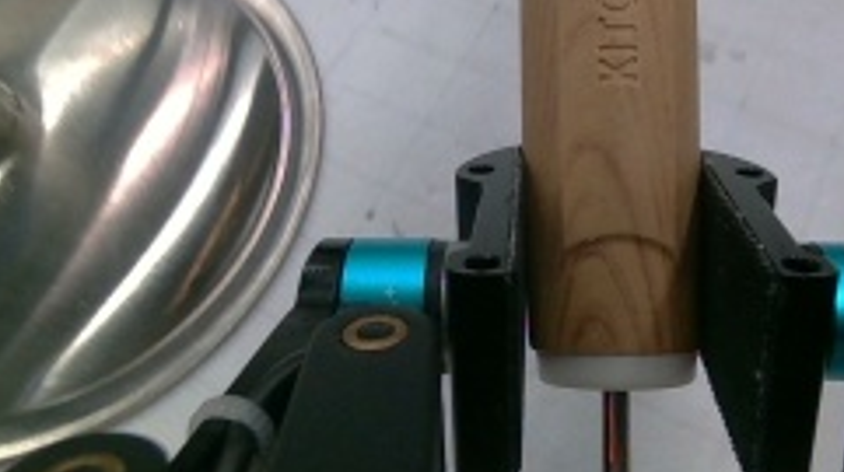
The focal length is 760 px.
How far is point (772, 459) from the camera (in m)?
0.08
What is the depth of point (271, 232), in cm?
18.0
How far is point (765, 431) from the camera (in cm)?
8.0
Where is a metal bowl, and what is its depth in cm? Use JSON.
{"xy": [22, 281], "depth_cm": 16.8}
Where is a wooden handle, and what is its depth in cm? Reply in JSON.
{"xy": [611, 75], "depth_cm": 9.9}
